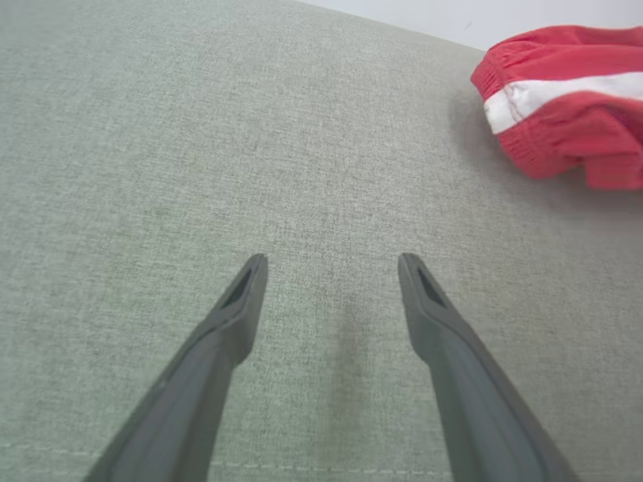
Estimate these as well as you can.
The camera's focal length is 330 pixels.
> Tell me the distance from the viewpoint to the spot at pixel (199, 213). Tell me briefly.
0.15 m from the camera.
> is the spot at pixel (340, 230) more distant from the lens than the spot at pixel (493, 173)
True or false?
false
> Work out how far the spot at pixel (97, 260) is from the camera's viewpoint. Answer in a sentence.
I'd say 0.13 m.
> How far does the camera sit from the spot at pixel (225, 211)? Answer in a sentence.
That's 0.15 m.
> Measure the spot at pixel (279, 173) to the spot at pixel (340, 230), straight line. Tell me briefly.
Estimated: 0.04 m.
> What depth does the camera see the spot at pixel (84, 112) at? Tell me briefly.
Looks like 0.17 m.
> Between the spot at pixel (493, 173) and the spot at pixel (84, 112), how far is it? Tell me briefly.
About 0.23 m, straight-line.
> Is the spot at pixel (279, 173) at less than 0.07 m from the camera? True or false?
false
